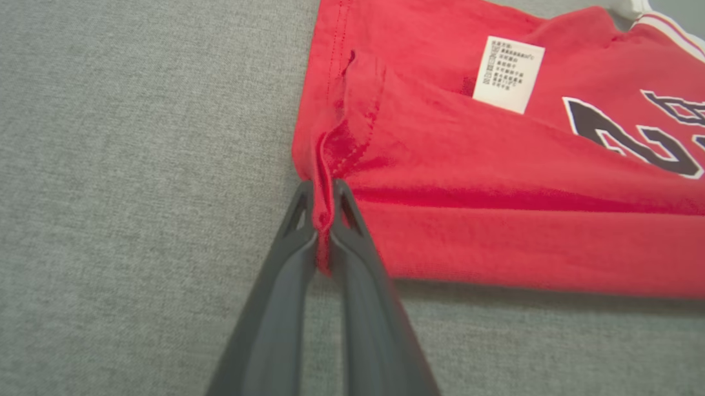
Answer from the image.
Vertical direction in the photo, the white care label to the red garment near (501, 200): down.
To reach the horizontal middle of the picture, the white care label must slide left.
